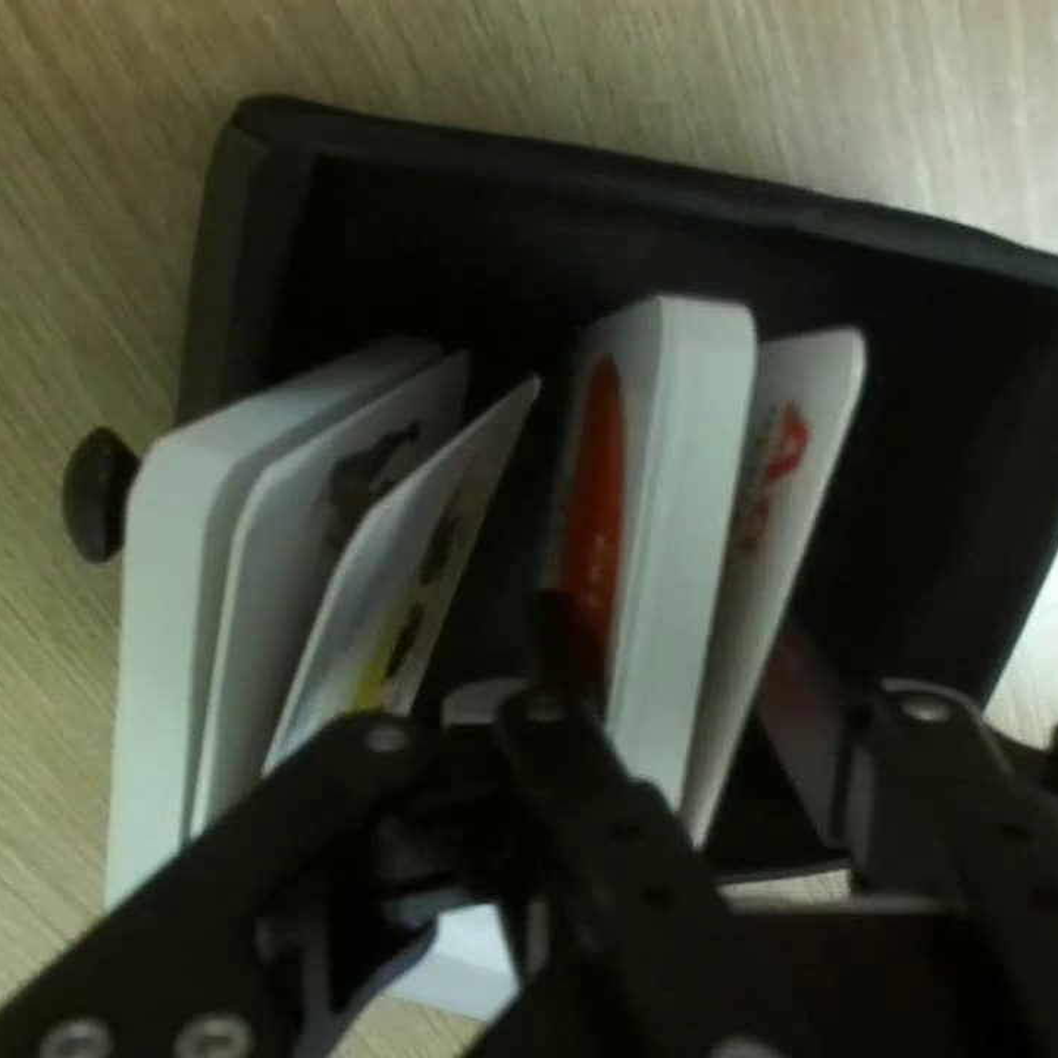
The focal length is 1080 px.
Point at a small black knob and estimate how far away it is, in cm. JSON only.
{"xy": [105, 465], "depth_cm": 21.2}
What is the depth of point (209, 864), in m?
0.099
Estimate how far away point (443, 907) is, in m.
0.121
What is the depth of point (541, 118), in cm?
21.8
